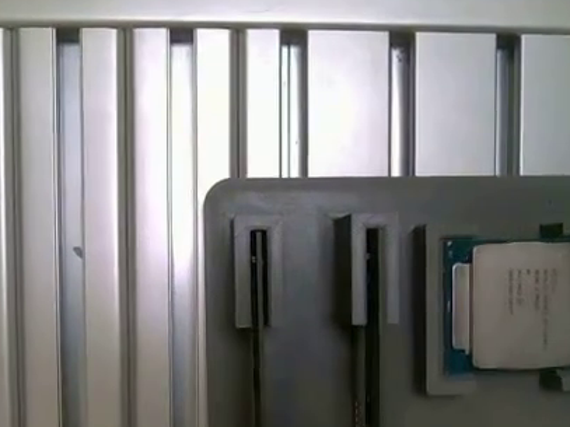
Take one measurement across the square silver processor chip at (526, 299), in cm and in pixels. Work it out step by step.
True span: about 4.2 cm
Edges: (526, 242), (526, 368)
Span in the image = 368 - 242 = 126 px
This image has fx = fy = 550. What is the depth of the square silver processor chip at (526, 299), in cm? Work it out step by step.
Depth = focal length * true span / span in the image = 550 * 4.2 / 126 = 18.3 cm
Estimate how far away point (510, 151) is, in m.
0.203
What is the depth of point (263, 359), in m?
0.190
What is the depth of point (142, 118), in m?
0.198
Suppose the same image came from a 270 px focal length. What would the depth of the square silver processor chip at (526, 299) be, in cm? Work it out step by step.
Depth = focal length * true span / span in the image = 270 * 4.2 / 126 = 9.0 cm
